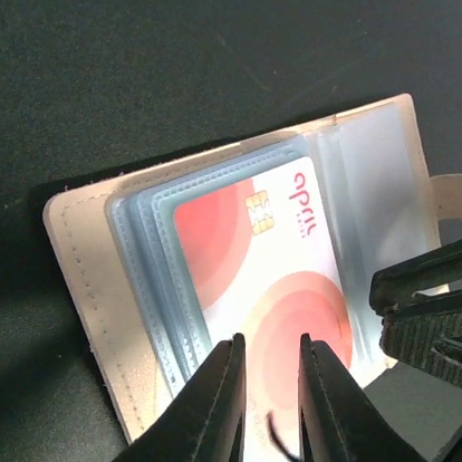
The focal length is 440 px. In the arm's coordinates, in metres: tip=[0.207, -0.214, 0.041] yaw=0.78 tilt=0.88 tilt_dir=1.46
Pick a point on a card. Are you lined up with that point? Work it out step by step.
Card: pixel (254, 240)
Where the gripper would land if lowered straight down: (203, 340)
Gap right in the picture ≈ 0.016 m
Gap up in the picture ≈ 0.026 m
Picture right, in the arm's axes = (cos(yaw), sin(yaw)) = (cos(0.78), sin(0.78)) = (0.711, 0.703)
Picture up, in the arm's axes = (-sin(yaw), cos(yaw)) = (-0.703, 0.711)
Move = gap right × picture right + gap up × picture up = 0.016 × (0.711, 0.703) + 0.026 × (-0.703, 0.711) = (-0.007, 0.030) m
New position = tip + move = (0.207, -0.214) + (-0.007, 0.030) = (0.200, -0.184) m
Distance to move = √((-0.007)² + 0.030²) = 0.031 m
Lined up (within 0.02 m)? 0.031 ≥ 0.02, so no
